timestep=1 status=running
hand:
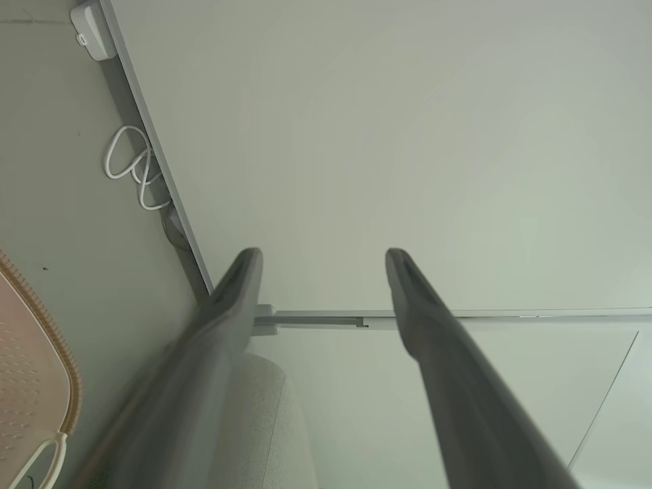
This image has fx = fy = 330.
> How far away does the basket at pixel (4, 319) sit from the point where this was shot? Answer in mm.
Its depth is about 366 mm.
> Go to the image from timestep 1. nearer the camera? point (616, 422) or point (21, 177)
Pretty sure it's point (21, 177).
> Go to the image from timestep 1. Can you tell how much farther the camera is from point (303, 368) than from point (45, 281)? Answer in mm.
558 mm more distance.
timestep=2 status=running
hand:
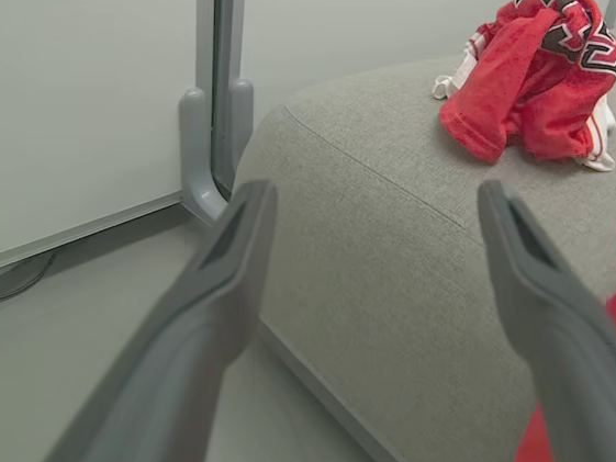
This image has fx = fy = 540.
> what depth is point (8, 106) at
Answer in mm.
It's about 612 mm away.
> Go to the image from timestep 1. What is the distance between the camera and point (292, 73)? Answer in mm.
It's 598 mm away.
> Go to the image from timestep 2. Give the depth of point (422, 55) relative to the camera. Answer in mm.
About 1053 mm.
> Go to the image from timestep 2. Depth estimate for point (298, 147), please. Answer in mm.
That's 488 mm.
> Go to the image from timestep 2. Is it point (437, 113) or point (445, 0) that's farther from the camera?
Point (445, 0) is more distant.
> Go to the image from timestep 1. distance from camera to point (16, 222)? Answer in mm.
Point (16, 222) sits about 484 mm away.
